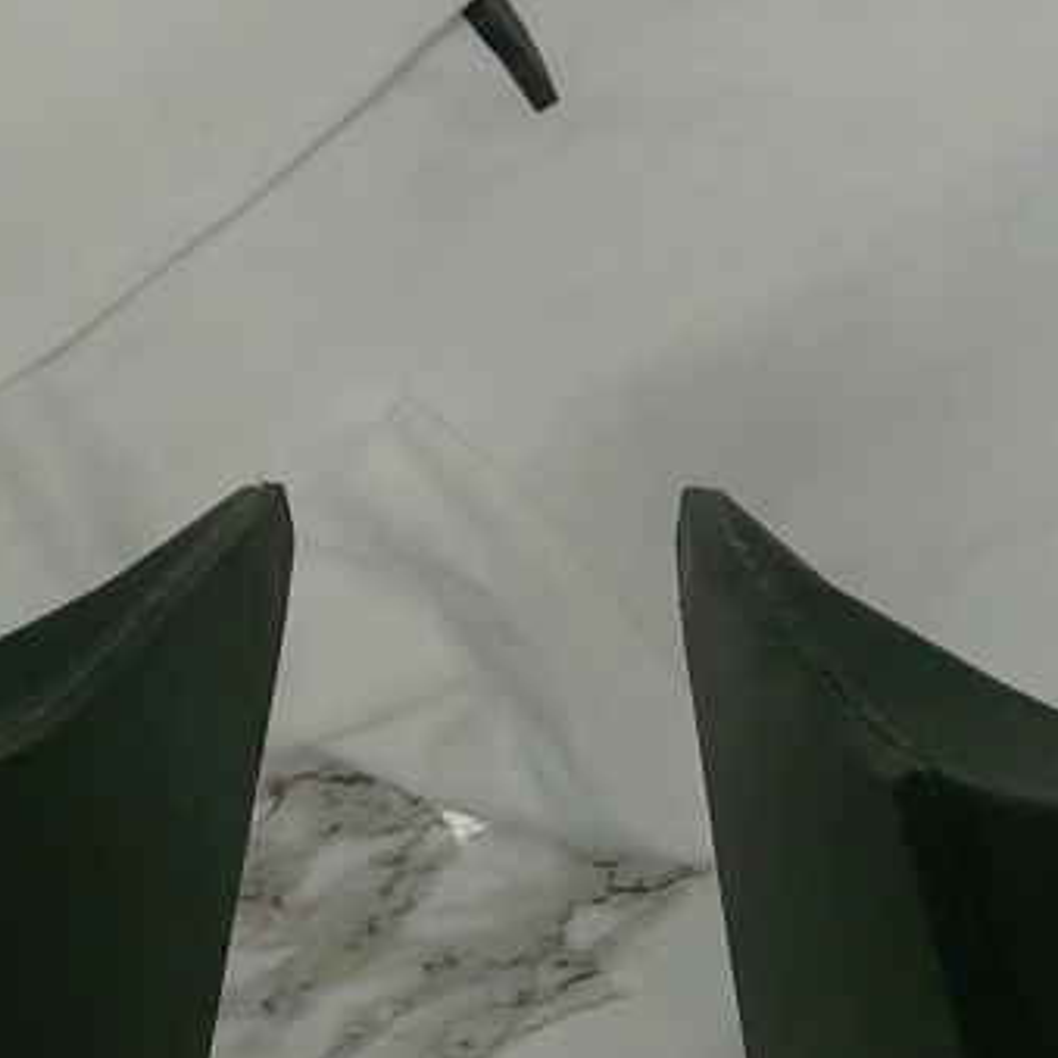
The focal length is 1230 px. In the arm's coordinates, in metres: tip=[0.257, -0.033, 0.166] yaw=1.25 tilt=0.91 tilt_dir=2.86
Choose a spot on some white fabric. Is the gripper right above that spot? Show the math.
White fabric: at (42, 35)
Where the gripper would land: (530, 461)
Gap right in the picture ≈ -0.121 m
Gap up in the picture ≈ 0.105 m
Picture right, in the arm's axes = (cos(yaw), sin(yaw)) = (cos(1.25), sin(1.25)) = (0.315, 0.949)
Picture up, in the arm's axes = (-sin(yaw), cos(yaw)) = (-0.949, 0.315)
Move = gap right * picture right + gap up * picture up = -0.121 * (0.315, 0.949) + 0.105 * (-0.949, 0.315) = (-0.138, -0.082) m
Target = tip + move = (0.257, -0.033) + (-0.138, -0.082) = (0.119, -0.115) m
Length of the move = sqrt((-0.138)^2 + (-0.082)^2) = 0.161 m
Lined up (within 0.02 m)? 0.161 >= 0.02, so no
